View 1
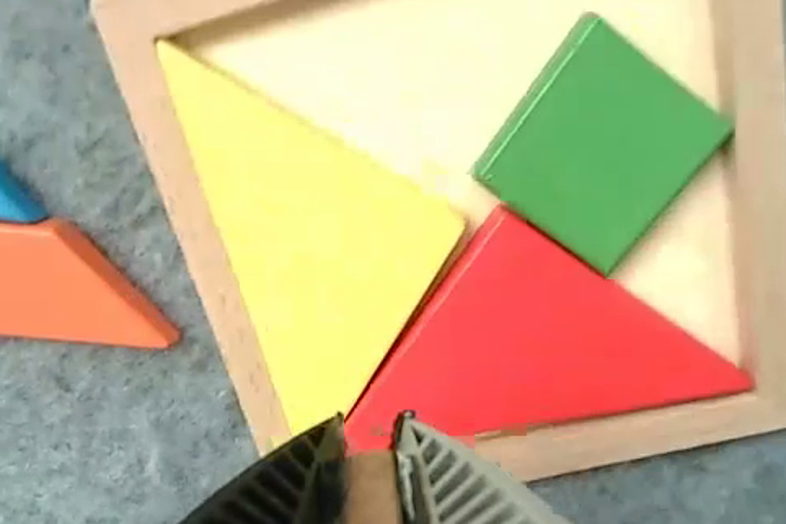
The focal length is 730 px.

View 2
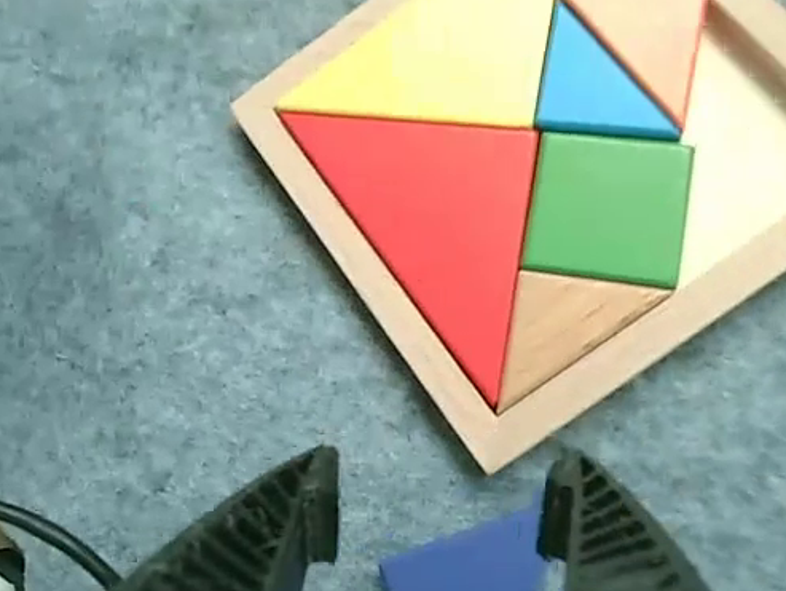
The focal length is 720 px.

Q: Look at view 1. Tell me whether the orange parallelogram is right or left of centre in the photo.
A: Left.
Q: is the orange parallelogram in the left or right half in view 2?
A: Right.
